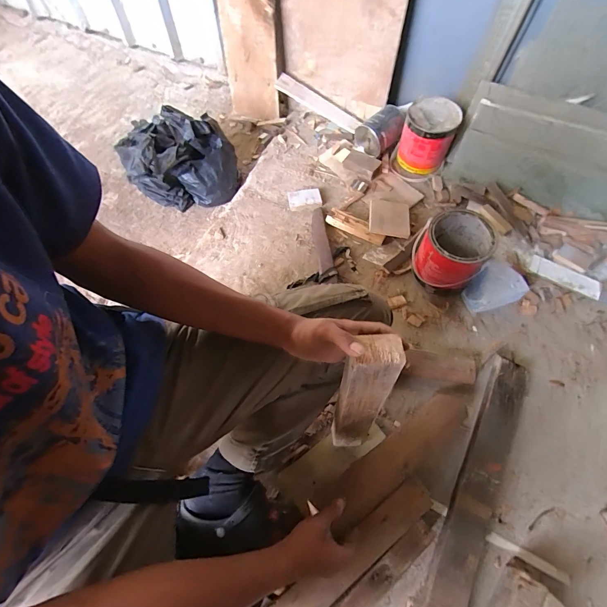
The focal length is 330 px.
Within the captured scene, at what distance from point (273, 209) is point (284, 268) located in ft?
0.722

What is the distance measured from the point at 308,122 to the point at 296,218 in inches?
17.45

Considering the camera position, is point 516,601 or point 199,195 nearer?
point 516,601

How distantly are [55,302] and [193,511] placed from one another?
46.7cm

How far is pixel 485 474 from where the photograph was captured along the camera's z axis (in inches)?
25.24

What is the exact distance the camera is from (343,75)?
107.5 centimetres

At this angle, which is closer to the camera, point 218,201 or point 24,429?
point 24,429

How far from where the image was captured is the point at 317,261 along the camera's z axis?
35.43 inches

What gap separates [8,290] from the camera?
0.218 m

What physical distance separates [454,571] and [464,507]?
0.354ft

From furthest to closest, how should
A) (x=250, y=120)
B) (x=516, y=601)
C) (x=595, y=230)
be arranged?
(x=250, y=120) > (x=595, y=230) > (x=516, y=601)

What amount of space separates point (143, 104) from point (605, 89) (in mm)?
1536

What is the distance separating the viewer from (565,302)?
0.850 metres

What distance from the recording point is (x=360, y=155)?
1059 mm

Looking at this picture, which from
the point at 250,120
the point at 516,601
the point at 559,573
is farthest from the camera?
the point at 250,120

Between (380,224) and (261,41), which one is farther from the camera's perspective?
(261,41)

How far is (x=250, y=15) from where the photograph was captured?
0.980 m

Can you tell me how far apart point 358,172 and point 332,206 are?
5.84 inches

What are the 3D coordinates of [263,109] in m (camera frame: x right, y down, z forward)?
(-0.147, -0.711, 1.200)

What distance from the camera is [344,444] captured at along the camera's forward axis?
672mm

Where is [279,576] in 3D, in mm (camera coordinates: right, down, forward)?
(-29, 340, 407)

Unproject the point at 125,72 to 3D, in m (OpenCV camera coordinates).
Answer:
(-0.772, -1.002, 1.424)

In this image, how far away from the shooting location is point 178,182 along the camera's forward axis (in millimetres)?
1011
